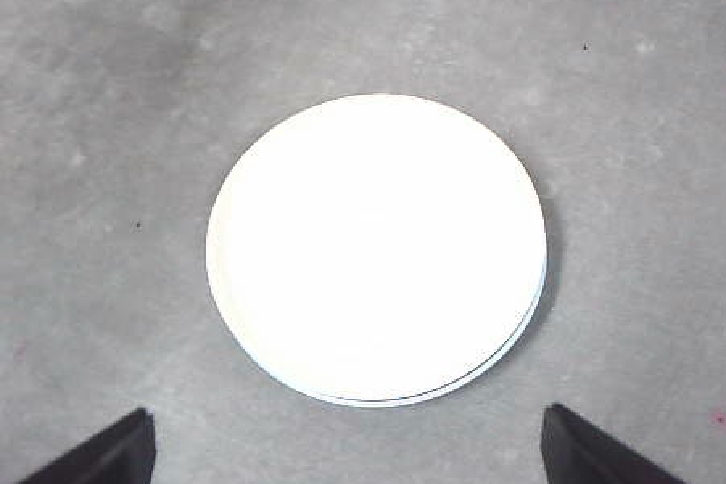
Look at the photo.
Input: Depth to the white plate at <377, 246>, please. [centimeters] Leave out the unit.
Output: 46.0
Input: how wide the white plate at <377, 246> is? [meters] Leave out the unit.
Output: 0.214
